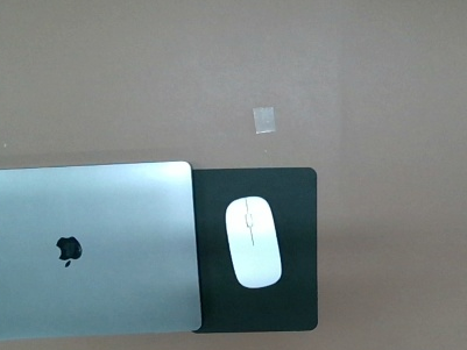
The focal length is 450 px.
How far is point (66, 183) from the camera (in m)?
0.53
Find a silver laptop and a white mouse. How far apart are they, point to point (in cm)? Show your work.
Silver laptop: pixel (69, 250), depth ≈ 54.3 cm
White mouse: pixel (250, 225), depth ≈ 53.7 cm
Difference across the image ≈ 22.2 cm
Depth difference = 54.3 − 53.7 = 0.6 cm
Distance = √(difference across the image² + depth difference²) = √(22.2² + 0.6²) = 22.2 cm
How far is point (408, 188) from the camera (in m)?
0.56
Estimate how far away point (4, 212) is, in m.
0.54
